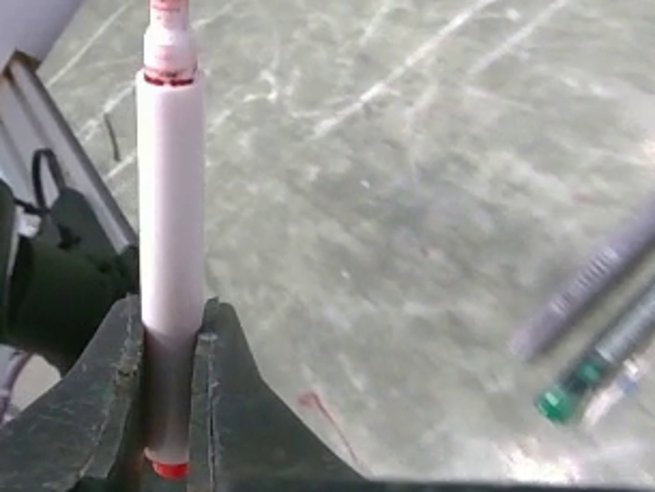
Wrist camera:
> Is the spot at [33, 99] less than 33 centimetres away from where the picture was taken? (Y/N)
N
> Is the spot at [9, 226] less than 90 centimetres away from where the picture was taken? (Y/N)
Y
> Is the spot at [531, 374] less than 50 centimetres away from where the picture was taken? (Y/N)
Y
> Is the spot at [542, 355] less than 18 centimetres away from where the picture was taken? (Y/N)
N
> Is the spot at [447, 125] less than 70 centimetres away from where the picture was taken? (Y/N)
Y
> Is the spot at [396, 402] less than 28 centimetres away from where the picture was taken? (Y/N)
N
